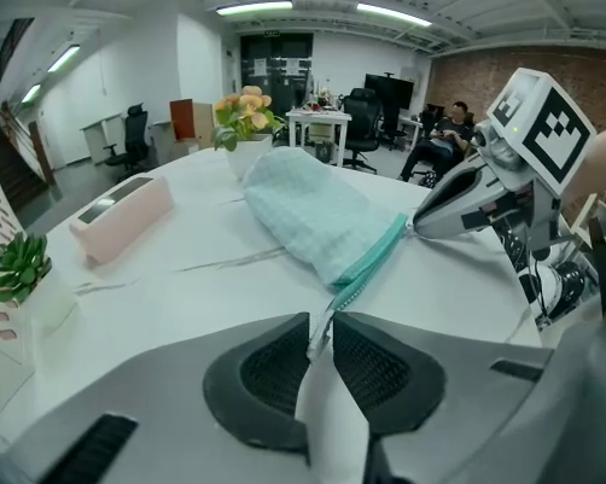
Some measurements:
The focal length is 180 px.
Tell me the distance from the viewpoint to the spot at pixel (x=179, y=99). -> 80.8 in
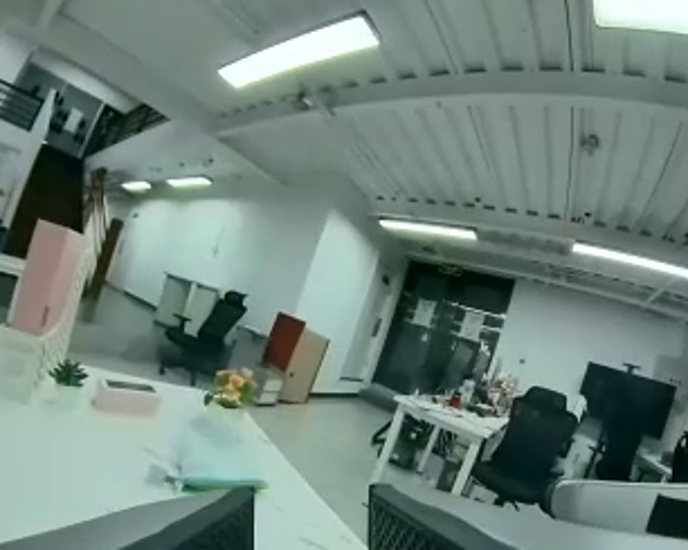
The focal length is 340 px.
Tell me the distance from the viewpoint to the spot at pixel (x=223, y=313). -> 145.1 in
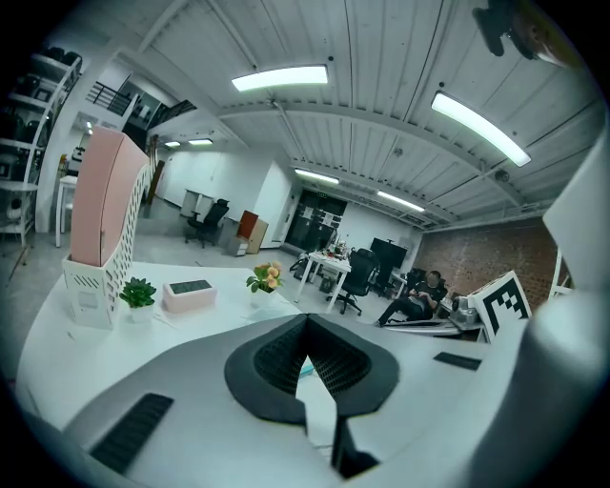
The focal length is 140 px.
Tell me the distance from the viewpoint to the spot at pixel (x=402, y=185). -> 115.9 in
